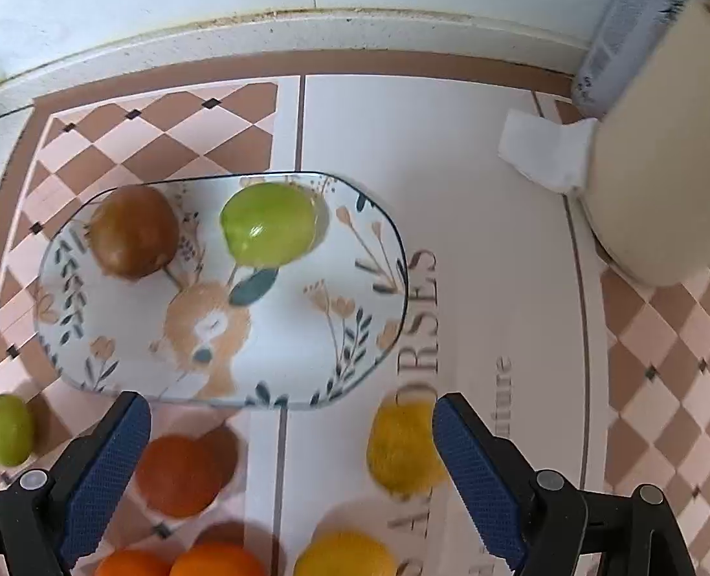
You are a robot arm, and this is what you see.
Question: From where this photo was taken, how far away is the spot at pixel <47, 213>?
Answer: ~29.0 centimetres

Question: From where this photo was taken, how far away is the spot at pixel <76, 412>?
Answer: ~24.5 centimetres

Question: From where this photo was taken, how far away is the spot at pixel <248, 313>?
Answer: ~26.4 centimetres

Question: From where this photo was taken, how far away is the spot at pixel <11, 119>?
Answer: ~32.6 centimetres

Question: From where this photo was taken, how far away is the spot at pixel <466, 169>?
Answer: ~30.8 centimetres

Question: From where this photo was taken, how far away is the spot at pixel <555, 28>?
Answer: ~30.2 centimetres

